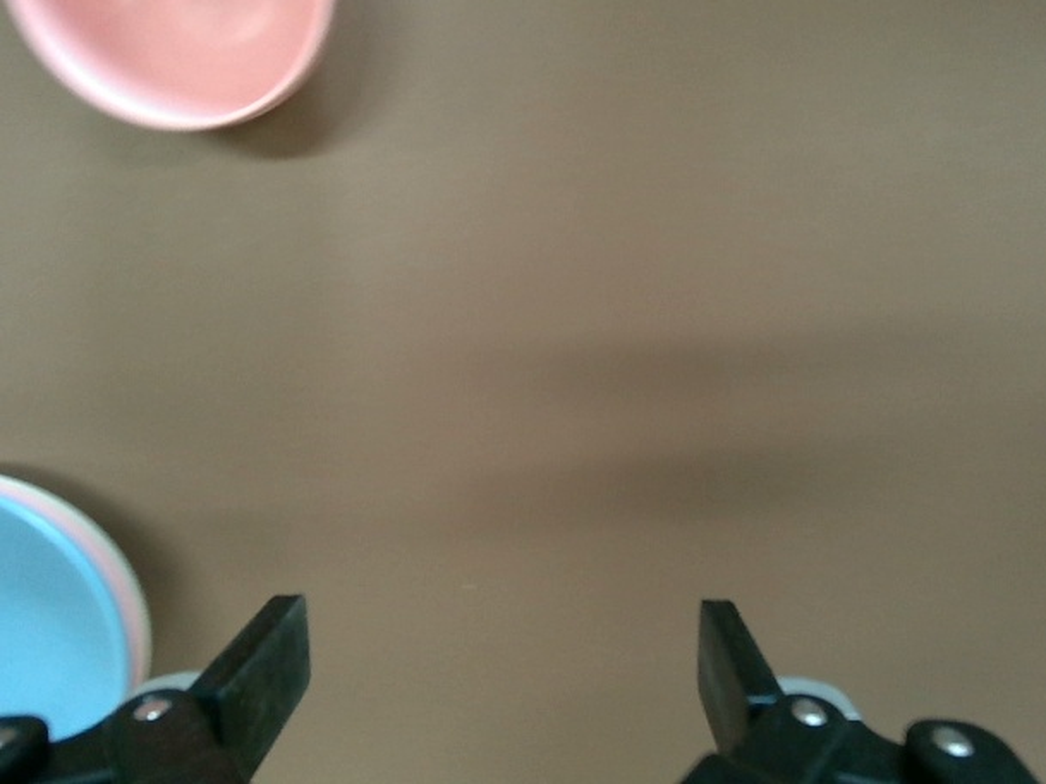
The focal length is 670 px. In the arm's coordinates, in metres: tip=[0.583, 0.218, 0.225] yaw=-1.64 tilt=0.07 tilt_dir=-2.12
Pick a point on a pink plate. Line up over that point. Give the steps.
Pink plate: pixel (169, 43)
Where the gripper would land: (506, 419)
Error right in the image ≈ -0.165 m
Error up in the image ≈ 0.200 m
Image right, in the arm's axes = (cos(yaw), sin(yaw)) = (cos(-1.64), sin(-1.64)) = (-0.069, -0.998)
Image up, in the arm's axes = (-sin(yaw), cos(yaw)) = (0.998, -0.069)
Move = error right × image right + error up × image up = -0.165 × (-0.069, -0.998) + 0.200 × (0.998, -0.069) = (0.211, 0.151) m
New position = tip + move = (0.583, 0.218) + (0.211, 0.151) = (0.794, 0.369) m
Length of the move = √(0.211² + 0.151²) = 0.259 m
Lined up before the move (within 0.02 m)? 0.259 ≥ 0.02, so no
